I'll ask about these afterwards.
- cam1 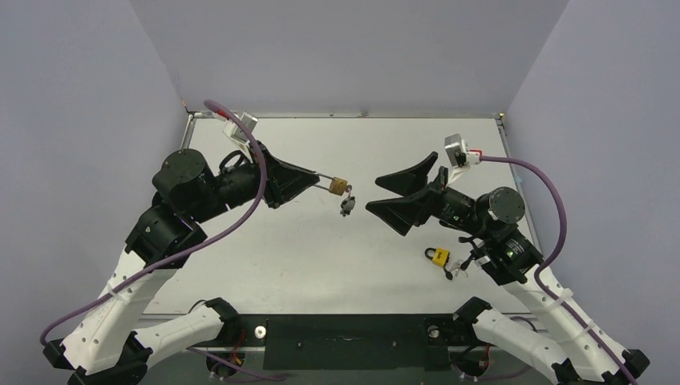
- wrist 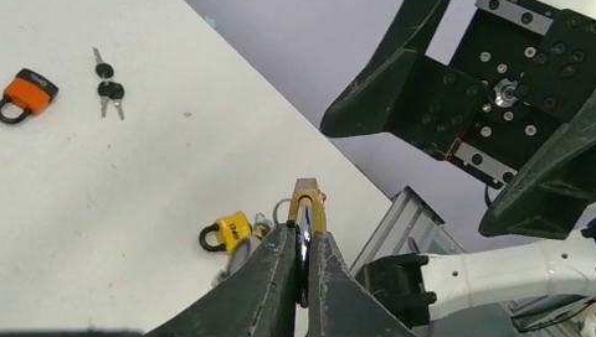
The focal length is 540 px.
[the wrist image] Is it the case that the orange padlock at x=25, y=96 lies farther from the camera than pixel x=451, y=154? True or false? true
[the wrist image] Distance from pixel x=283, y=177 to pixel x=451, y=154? roughly 50.9 cm
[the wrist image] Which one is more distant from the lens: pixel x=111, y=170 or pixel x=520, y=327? pixel x=520, y=327
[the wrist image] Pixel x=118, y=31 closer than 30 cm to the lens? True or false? false
